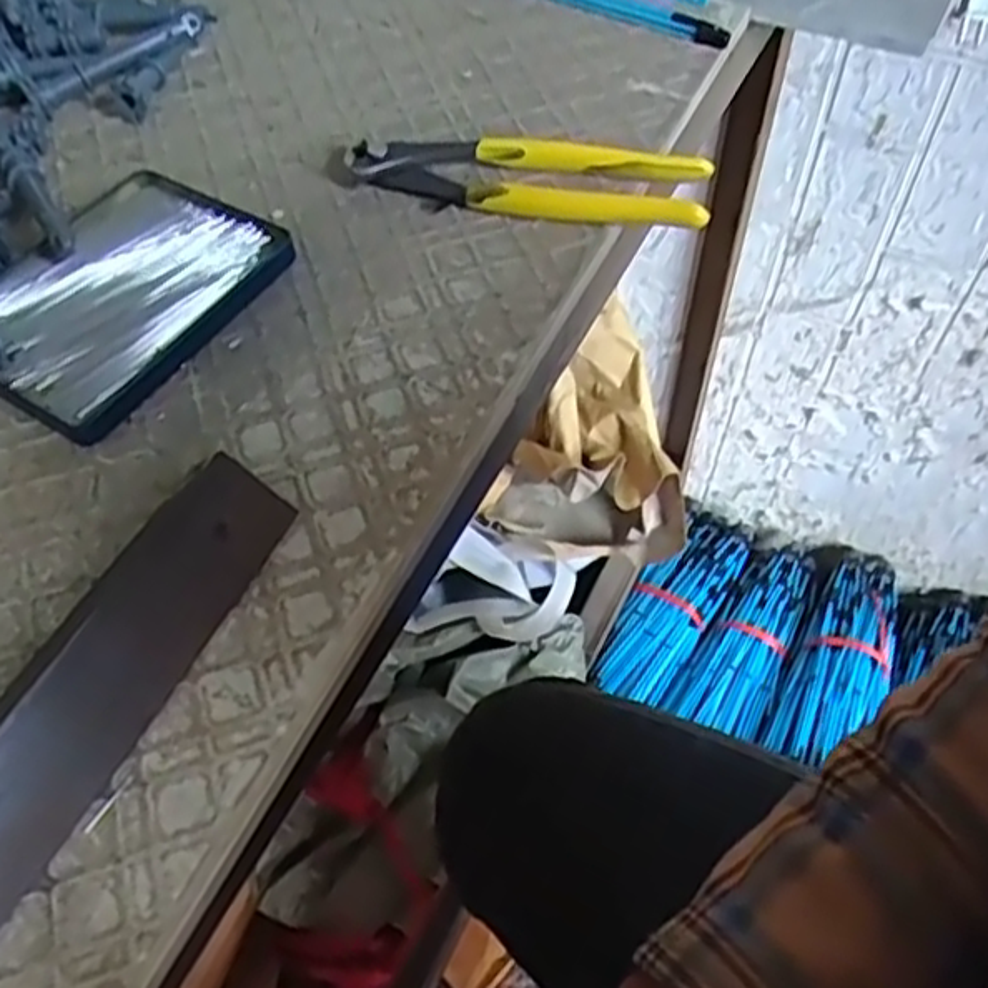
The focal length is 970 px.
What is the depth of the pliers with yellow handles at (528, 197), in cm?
44.8
